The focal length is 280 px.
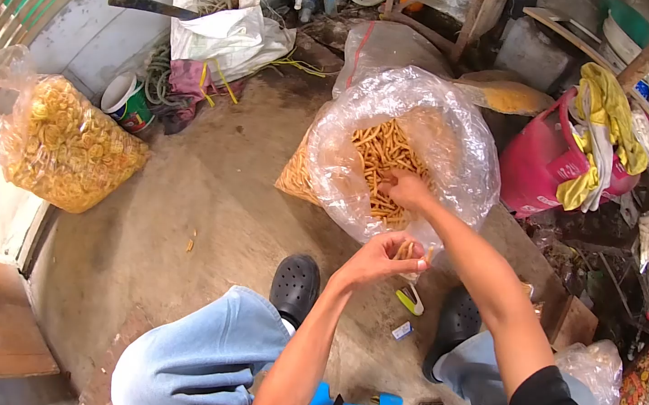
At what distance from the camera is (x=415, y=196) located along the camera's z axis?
481mm

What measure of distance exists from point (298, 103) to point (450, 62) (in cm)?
53.3

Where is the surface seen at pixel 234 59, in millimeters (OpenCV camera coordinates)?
(-318, -499, 844)

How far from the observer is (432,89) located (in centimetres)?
44.9

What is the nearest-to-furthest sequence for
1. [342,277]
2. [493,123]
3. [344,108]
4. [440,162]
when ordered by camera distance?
1. [342,277]
2. [344,108]
3. [440,162]
4. [493,123]

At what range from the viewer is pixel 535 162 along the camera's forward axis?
0.490 metres

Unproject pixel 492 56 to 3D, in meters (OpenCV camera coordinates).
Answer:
(0.772, -0.697, 0.996)

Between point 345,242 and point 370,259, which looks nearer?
point 370,259

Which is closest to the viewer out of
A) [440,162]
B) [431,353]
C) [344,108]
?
[344,108]

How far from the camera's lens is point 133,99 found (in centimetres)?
78.7

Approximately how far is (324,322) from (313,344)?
36mm

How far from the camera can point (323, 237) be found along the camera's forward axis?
29.66 inches

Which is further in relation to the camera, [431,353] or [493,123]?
[493,123]

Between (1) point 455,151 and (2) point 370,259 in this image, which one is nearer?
(2) point 370,259

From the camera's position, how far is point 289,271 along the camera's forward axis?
2.147 feet

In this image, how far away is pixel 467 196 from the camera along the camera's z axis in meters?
0.501

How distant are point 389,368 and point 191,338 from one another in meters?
0.530

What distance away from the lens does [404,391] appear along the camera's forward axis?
0.603m

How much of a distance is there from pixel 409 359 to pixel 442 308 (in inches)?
6.60

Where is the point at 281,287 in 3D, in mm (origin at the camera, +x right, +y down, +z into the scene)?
(-104, 206, 647)

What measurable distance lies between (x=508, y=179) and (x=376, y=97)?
456 millimetres

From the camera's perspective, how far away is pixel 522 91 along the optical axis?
525 mm

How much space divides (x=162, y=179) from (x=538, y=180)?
1.108 metres
